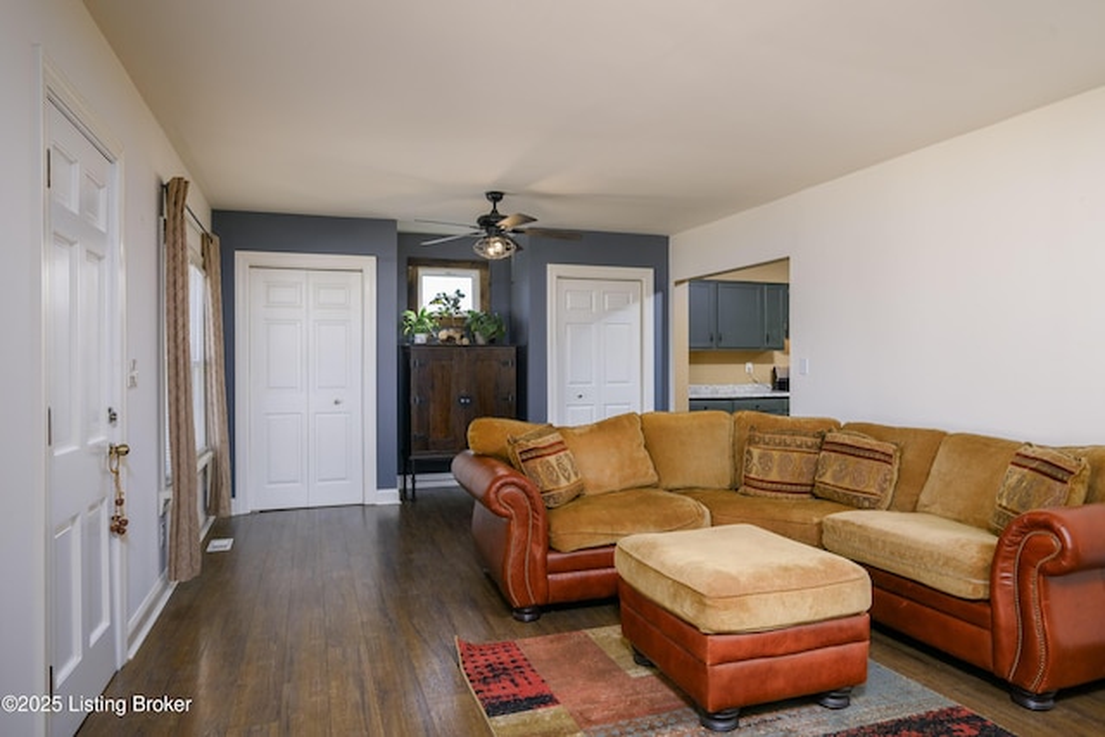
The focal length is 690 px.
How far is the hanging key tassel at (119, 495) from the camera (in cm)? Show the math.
Edge pixels: (118, 443), (118, 536)
Real size ≈ 36.4 cm
Size in pixels = 536 − 443 = 93 px
Depth = focal length × real size / size in pixels = 690 × 36.4 / 93 = 270.1 cm
